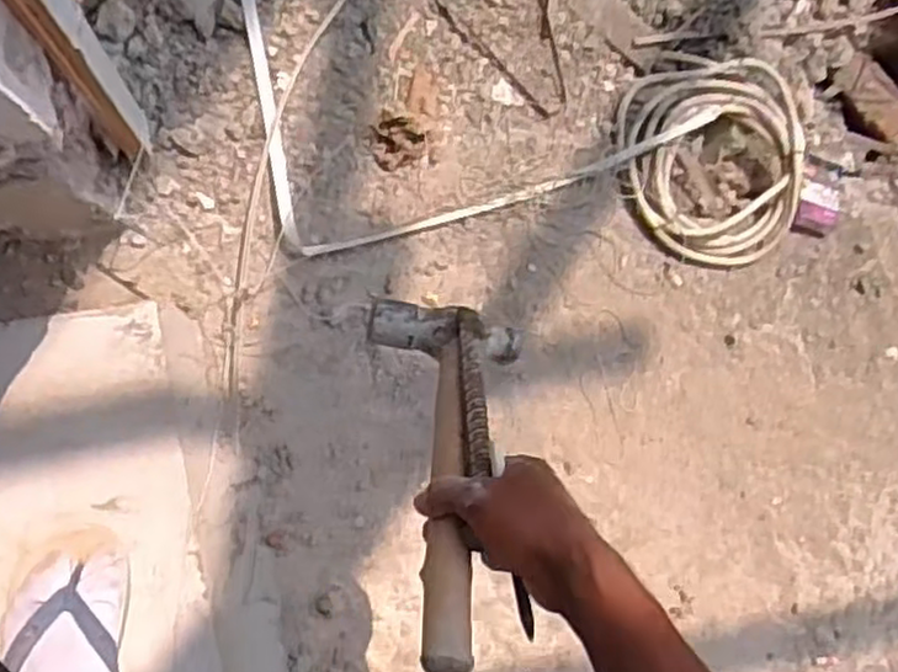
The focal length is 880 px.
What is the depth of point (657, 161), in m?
0.950
